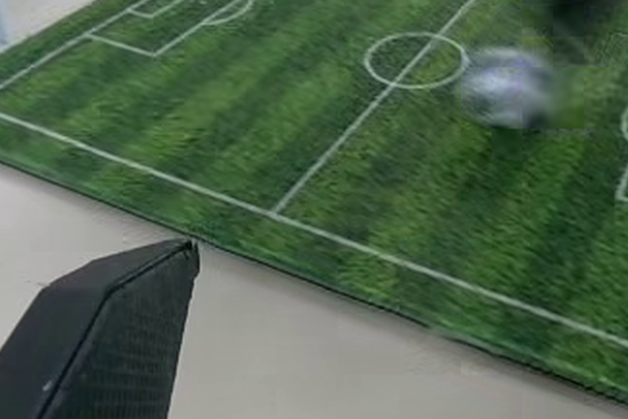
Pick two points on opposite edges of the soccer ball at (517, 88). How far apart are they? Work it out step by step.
Physical span: about 3.0 cm
Edge pixels: (459, 79), (556, 95)
Apparent span = sqrt((556 - 459)^2 + (95 - 79)^2) = 98 px
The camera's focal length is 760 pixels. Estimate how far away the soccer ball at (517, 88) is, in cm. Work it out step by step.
Distance from the camera = focal length * physical span / apparent span = 760 * 3.0 / 98 = 23.3 cm
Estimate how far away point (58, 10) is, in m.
0.266
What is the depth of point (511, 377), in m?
0.151
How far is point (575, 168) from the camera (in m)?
0.201
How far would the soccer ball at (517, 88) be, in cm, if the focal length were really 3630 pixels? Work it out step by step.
Distance from the camera = focal length * physical span / apparent span = 3630 * 3.0 / 98 = 111.1 cm
